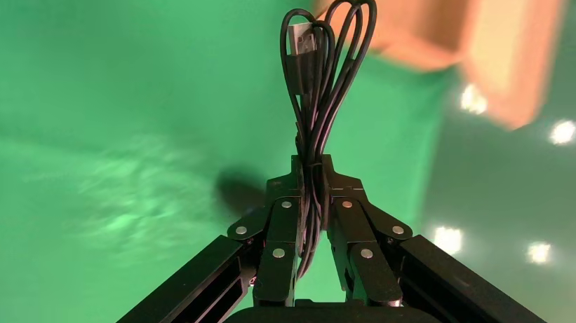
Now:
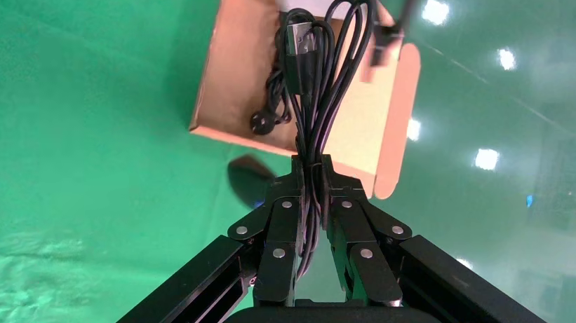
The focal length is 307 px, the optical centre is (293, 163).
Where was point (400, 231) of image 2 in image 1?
on the gripper
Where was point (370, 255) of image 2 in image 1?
on the gripper
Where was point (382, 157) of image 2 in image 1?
[511, 88]
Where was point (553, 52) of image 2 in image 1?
out of view
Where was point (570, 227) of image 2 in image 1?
out of view
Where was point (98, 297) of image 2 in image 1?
[213, 221]
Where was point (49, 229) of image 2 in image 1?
[165, 142]
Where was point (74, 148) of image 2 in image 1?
[188, 53]
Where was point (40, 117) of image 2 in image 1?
[155, 16]
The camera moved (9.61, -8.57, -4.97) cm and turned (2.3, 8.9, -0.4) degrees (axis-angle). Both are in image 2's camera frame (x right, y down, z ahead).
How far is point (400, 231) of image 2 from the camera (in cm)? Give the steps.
Same point in image 1: it moves with the camera, so can't triangulate
Depth by eye ≈ 10.1 cm
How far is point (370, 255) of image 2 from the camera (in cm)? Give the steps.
Same point in image 1: it moves with the camera, so can't triangulate
Depth by eye ≈ 9.0 cm
